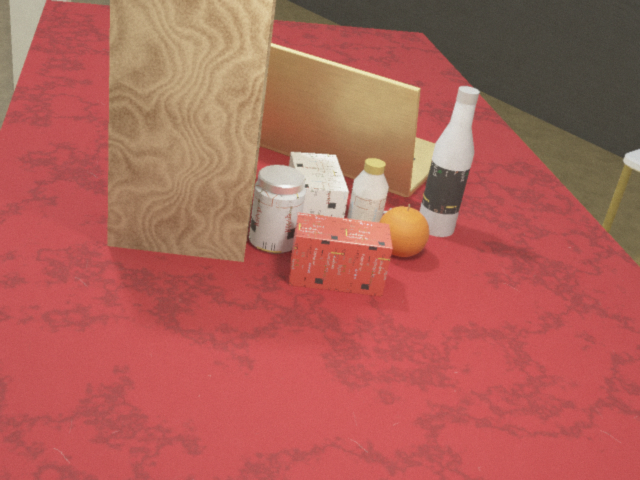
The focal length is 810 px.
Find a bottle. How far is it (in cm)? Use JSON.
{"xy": [450, 167], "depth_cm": 121.0}
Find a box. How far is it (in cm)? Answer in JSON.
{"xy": [321, 184], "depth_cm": 121.6}
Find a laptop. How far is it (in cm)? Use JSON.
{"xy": [344, 118], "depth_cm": 131.7}
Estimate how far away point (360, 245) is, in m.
1.061
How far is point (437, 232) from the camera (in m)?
1.266
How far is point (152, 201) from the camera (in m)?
1.079
